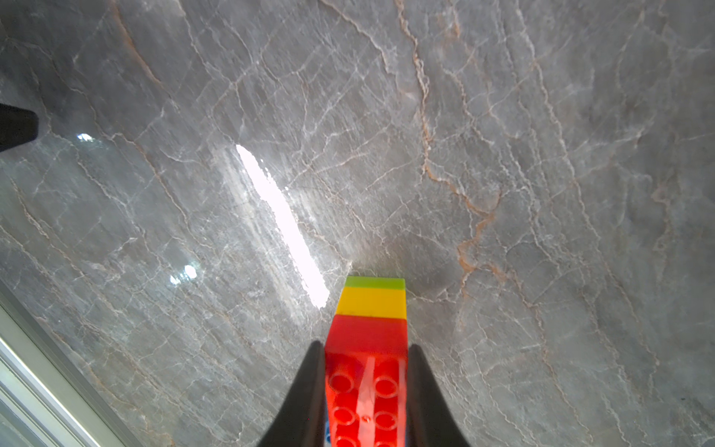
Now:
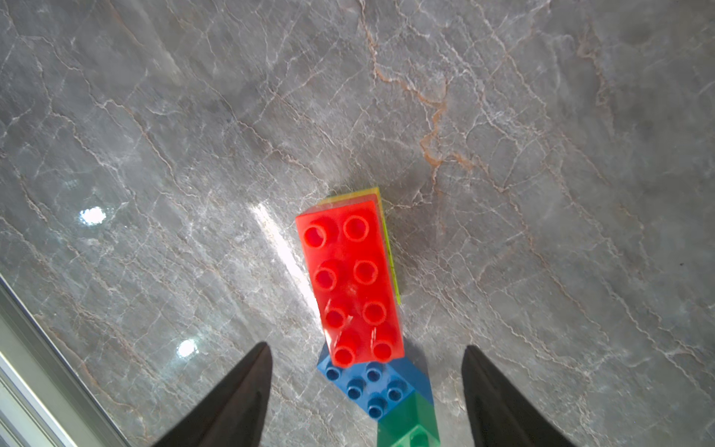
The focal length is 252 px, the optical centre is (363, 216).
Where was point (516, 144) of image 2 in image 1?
[557, 268]
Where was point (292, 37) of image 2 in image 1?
[337, 111]
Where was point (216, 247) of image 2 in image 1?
[228, 297]
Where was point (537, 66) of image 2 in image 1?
[604, 199]
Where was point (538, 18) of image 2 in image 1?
[621, 151]
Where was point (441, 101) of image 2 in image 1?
[489, 211]
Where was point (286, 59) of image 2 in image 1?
[326, 133]
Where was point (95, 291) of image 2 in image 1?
[100, 309]
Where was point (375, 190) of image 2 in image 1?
[402, 285]
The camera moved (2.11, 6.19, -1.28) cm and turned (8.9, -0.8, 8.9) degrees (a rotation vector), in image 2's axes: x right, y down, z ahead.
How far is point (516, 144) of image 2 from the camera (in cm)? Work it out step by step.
Same point in image 1: (557, 268)
Lens distortion: small
With the camera's turn undone = (557, 268) rotated by (-8.9, 0.8, -8.9) degrees = (579, 278)
Shift in y = 278 - 144 = 134 px
Pixels from centre = 278 - 216 = 62 px
Depth = (focal length * move down - pixels from centre * move ahead) / shift = (252 * 6.19 - 62 * (-1.28)) / 134 = (1559.88 - (-79.36)) / 134 = 1639.24 / 134 = 12.2 cm
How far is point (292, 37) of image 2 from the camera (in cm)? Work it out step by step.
Same point in image 1: (337, 111)
Lens distortion: small, but non-square pixels can throw off triangulation
Depth ~ 12.9 cm
